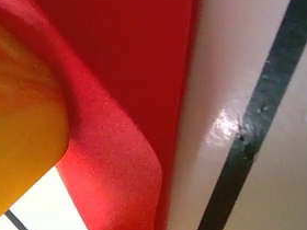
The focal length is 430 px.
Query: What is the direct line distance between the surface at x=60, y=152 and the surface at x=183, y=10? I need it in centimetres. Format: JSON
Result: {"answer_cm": 3.7}
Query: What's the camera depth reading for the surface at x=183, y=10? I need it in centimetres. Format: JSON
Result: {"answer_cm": 6.1}
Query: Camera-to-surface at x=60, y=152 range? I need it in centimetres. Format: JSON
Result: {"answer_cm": 8.1}
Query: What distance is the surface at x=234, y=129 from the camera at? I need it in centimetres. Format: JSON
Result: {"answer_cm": 6.6}
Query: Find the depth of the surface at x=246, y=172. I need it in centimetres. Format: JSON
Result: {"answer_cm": 6.7}
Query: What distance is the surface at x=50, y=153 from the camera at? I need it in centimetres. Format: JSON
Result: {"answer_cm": 7.9}
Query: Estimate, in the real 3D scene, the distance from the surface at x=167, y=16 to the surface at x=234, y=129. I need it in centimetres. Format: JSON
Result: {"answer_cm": 1.9}
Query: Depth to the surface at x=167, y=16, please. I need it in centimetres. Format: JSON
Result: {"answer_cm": 6.2}
